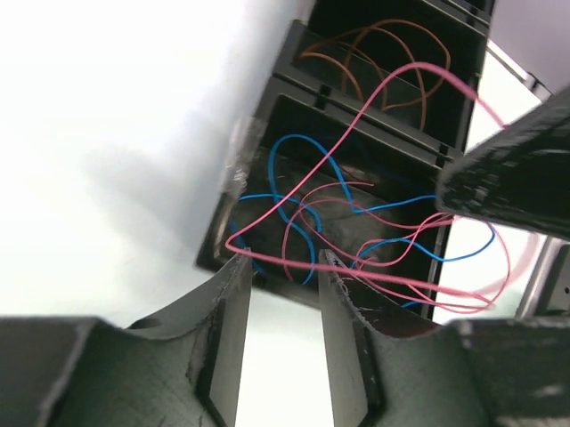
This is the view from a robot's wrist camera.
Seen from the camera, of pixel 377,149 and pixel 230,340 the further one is pixel 377,149.
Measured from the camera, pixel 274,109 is 21.3 cm away.
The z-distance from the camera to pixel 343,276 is 11.1 cm.
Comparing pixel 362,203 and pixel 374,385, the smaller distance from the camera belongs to pixel 374,385.
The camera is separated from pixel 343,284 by 10.3 cm.
